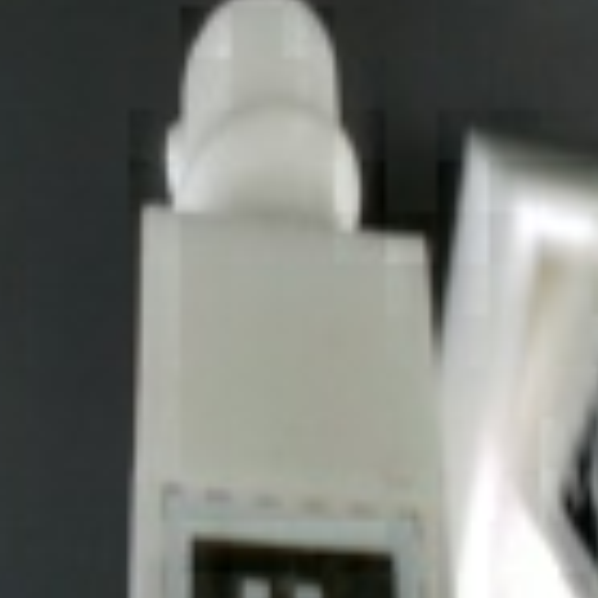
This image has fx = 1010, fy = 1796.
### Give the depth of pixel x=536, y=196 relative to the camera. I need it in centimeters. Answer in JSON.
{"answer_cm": 24.5}

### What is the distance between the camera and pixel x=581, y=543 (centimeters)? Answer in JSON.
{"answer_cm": 22.8}

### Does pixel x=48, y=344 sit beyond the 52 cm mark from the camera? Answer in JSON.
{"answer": false}

